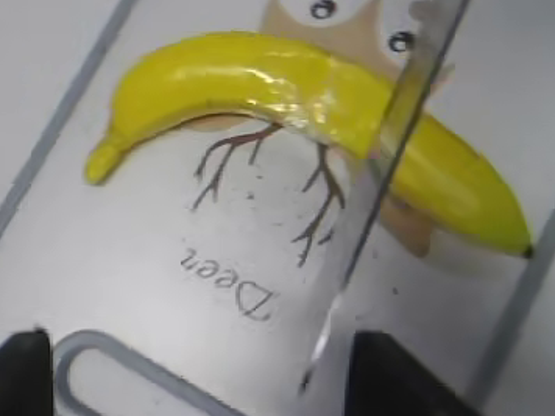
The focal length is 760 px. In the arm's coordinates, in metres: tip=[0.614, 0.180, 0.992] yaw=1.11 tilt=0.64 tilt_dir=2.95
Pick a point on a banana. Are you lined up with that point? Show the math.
Banana: at (286, 83)
Where the gripper would land if it went straight down: (287, 390)
Gap right in the image ~ 0.004 m
Gap up in the image ~ 0.122 m
Image right, in the arm's axes = (cos(yaw), sin(yaw)) = (cos(1.11), sin(1.11)) = (0.445, 0.896)
Image up, in the arm's axes = (-sin(yaw), cos(yaw)) = (-0.896, 0.445)
Move = gap right * image right + gap up * image up = 0.004 * (0.445, 0.896) + 0.122 * (-0.896, 0.445) = (-0.108, 0.058) m
Goal = tip + move = (0.614, 0.180) + (-0.108, 0.058) = (0.506, 0.238) m
Distance to move = sqrt((-0.108)**2 + 0.058**2) = 0.123 m
Lined up (within 0.02 m)? 0.123 >= 0.02, so no
